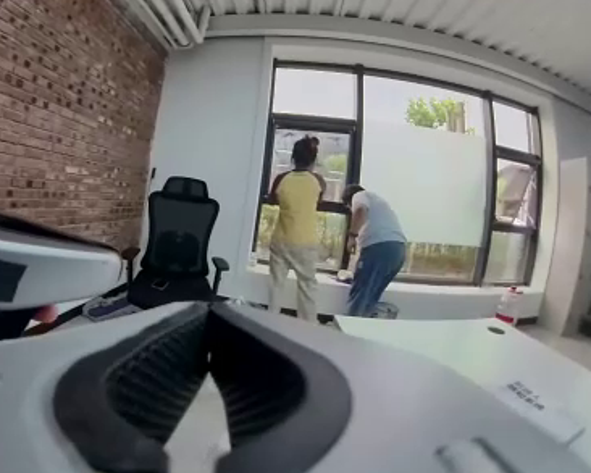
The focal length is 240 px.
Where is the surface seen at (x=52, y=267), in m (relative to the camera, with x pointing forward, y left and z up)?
(0.071, 0.100, -0.020)

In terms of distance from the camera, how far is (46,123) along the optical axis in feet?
2.501

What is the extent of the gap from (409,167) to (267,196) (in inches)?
60.74

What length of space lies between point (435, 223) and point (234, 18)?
9.821 feet

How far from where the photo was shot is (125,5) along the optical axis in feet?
3.293

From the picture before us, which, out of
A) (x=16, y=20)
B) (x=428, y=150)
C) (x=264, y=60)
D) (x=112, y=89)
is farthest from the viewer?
(x=428, y=150)

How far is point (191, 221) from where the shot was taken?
1595mm

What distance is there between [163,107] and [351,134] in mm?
1982

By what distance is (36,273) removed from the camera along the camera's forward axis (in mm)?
64

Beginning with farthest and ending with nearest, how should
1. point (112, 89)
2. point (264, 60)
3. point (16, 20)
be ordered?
point (264, 60), point (112, 89), point (16, 20)

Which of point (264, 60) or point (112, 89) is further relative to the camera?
point (264, 60)

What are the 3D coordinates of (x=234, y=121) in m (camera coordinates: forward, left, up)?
(2.086, 0.532, 1.084)

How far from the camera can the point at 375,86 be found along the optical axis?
7.930 feet

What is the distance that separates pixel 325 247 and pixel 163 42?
2.747 meters

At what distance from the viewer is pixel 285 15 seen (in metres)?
1.802

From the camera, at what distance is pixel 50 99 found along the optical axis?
73.8cm

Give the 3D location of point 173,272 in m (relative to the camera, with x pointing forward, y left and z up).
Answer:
(1.588, 0.836, -0.283)

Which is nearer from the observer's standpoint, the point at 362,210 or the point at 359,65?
the point at 362,210

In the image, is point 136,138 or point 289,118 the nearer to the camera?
point 136,138

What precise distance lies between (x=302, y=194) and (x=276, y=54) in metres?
1.625

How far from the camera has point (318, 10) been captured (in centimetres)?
178.0

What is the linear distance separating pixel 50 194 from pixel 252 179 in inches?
65.01

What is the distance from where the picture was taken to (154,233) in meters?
1.502
